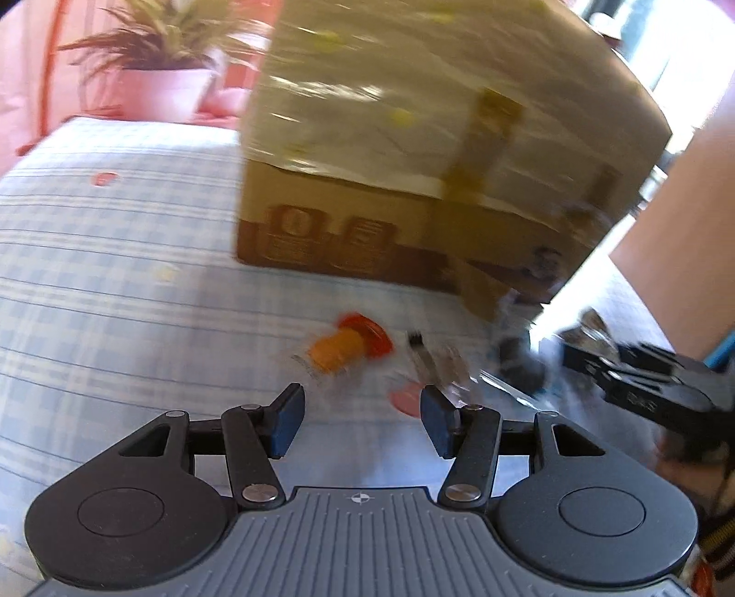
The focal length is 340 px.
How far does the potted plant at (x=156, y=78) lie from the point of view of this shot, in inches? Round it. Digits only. 13
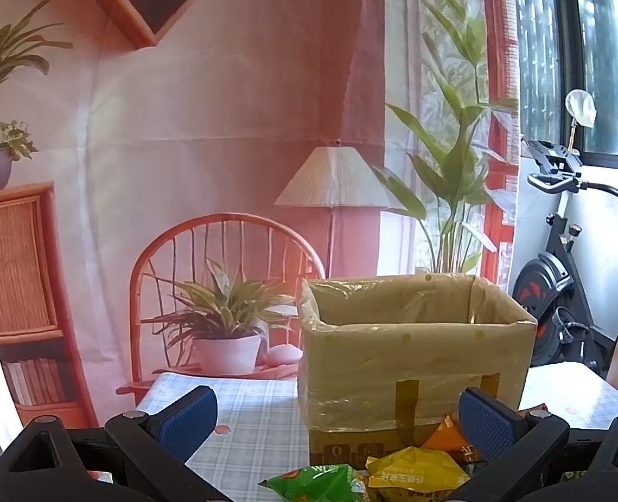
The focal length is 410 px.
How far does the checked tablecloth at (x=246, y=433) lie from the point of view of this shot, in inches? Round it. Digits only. 22
